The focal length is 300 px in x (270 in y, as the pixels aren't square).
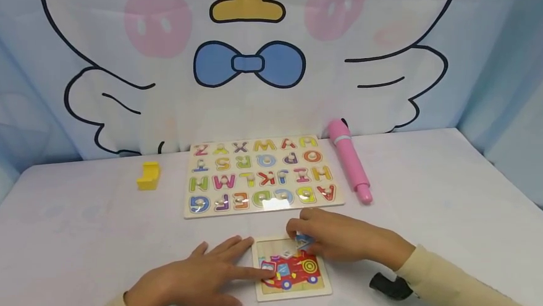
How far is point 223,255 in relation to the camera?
43.8cm

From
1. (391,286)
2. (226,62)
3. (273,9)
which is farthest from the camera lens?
(226,62)

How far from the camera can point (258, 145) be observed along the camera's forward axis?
0.69m

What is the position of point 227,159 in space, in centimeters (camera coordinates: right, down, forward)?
(-9.6, 1.6, 64.9)

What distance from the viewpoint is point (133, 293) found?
340 mm

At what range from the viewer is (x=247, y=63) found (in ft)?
1.91

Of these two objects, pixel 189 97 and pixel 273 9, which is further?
pixel 189 97

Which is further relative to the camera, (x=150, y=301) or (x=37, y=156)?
(x=37, y=156)

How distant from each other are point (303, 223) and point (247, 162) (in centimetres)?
22.9

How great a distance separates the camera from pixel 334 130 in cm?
70.6

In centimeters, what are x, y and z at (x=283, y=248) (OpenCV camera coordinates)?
(1.9, 17.1, 49.6)

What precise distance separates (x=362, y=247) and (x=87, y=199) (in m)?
0.50

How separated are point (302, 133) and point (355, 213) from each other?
0.809 ft

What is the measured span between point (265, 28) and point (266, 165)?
0.966ft

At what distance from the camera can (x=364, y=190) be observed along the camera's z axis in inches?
22.55

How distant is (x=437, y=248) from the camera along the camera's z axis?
0.49m

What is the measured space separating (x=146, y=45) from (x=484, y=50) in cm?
61.1

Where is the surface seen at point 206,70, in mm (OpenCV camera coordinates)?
(-128, -179, 575)

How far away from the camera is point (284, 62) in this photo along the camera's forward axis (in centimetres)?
57.0

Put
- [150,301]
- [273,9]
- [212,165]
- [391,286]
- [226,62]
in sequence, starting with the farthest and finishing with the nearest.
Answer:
[212,165]
[226,62]
[273,9]
[391,286]
[150,301]

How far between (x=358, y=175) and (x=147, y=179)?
41.5 cm

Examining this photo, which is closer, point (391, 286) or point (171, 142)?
point (391, 286)

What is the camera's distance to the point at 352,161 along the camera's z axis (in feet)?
2.03
